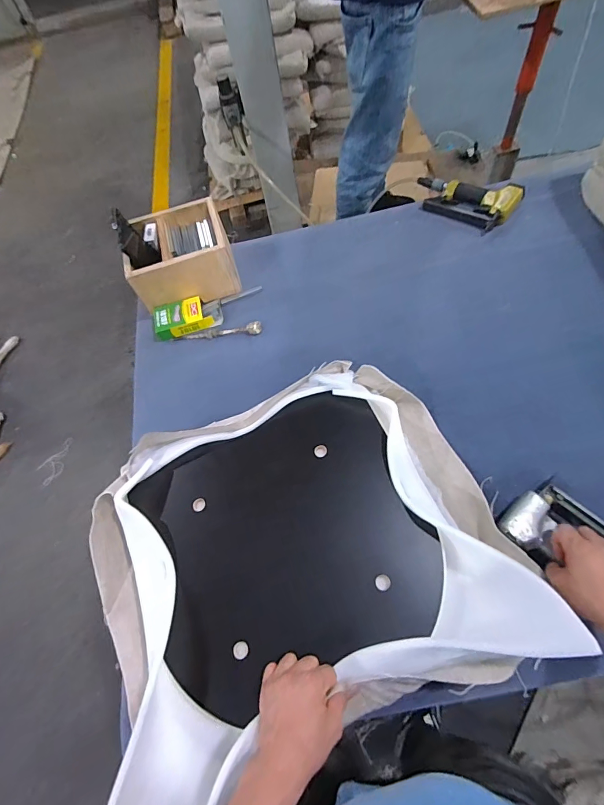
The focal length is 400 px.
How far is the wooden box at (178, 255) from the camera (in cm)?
91.8
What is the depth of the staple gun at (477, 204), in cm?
96.0
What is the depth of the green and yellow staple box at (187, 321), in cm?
90.0
